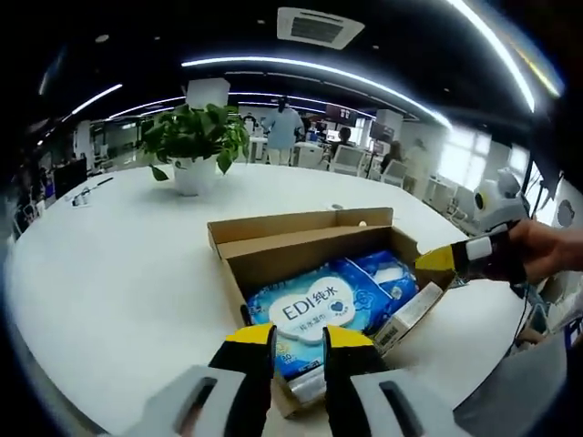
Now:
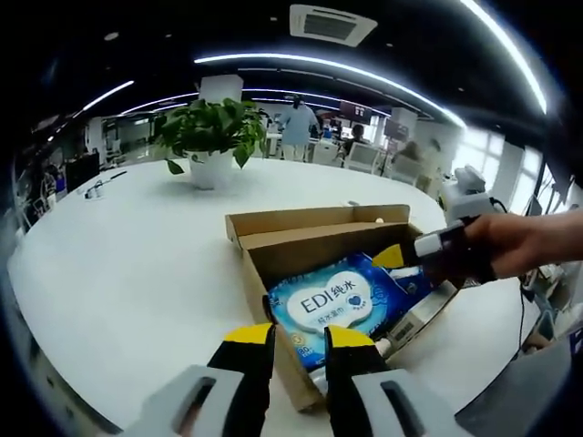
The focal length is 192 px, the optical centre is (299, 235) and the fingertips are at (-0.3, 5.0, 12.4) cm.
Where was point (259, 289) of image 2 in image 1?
[237, 299]
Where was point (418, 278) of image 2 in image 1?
[403, 281]
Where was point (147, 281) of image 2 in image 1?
[133, 290]
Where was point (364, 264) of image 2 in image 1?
[347, 269]
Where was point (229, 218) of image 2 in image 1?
[210, 225]
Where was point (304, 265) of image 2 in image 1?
[285, 272]
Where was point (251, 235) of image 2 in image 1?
[231, 242]
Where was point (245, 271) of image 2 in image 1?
[225, 280]
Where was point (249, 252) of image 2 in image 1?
[228, 261]
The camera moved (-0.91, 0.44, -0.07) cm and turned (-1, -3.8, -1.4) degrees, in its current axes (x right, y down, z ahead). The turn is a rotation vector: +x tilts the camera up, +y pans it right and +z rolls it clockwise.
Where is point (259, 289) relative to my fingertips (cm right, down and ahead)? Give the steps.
In image 1: (237, 299)
Lens distortion: small
Corrected for the turn = (237, 299) rotated by (1, 3.8, 1.4) degrees = (250, 293)
Disparity in x = 250 - 259 = -9 px, too small to triangulate
Estimated depth: about 15.2 cm
Right of the camera: about -3.4 cm
Down from the camera: about 4.5 cm
Offset = (right, down, depth) - fingertips = (-3.4, 4.5, 15.2) - (-0.3, 5.0, 12.4) = (-3.1, -0.5, 2.8) cm
Between the fingers? no
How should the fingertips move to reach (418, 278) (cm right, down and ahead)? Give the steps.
In image 1: (403, 281)
Lens distortion: too large to triangulate
Estimated depth: about 23.9 cm
Right of the camera: about 17.5 cm
Down from the camera: about 6.3 cm
Offset = (right, down, depth) - fingertips = (17.5, 6.3, 23.9) - (-0.3, 5.0, 12.4) = (17.8, 1.3, 11.5) cm
Between the fingers? no
